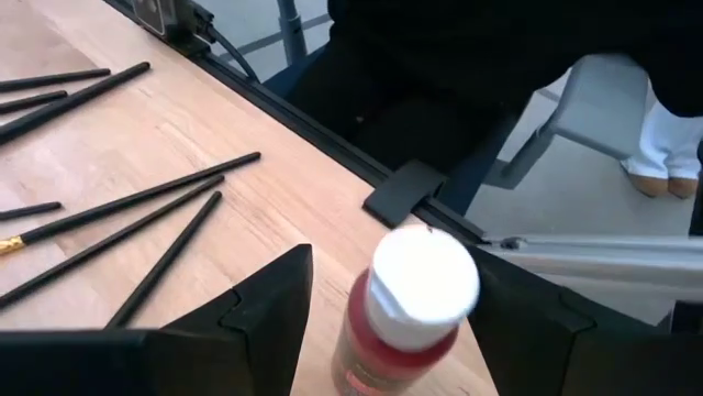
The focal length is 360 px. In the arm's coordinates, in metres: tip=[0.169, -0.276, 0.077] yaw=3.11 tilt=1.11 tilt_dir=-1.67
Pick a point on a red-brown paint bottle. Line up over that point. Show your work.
Red-brown paint bottle: pixel (409, 314)
Where the gripper would land: (387, 263)
Gap right in the image ~ 0.001 m
Gap up in the image ~ -0.023 m
Image right, in the arm's axes = (cos(yaw), sin(yaw)) = (cos(3.11), sin(3.11)) = (-1.000, 0.032)
Image up, in the arm's axes = (-sin(yaw), cos(yaw)) = (-0.032, -1.000)
Move = gap right * image right + gap up * image up = 0.001 * (-1.000, 0.032) + (-0.023) * (-0.032, -1.000) = (0.000, 0.023) m
Goal = tip + move = (0.169, -0.276) + (0.000, 0.023) = (0.169, -0.253) m
Length of the move = sqrt(0.000**2 + 0.023**2) = 0.023 m
Lined up to begin with (within 0.02 m)? 0.023 >= 0.02, so no
